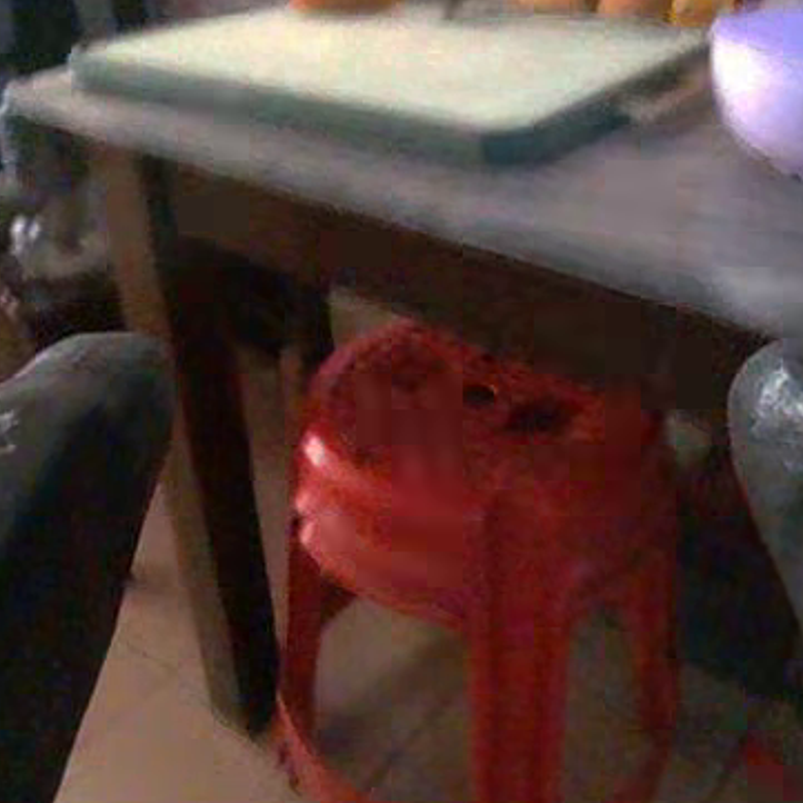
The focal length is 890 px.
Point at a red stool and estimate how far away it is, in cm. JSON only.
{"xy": [483, 499], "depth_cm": 60.1}
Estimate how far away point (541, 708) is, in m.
0.655
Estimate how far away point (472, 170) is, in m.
0.456
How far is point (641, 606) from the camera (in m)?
0.828
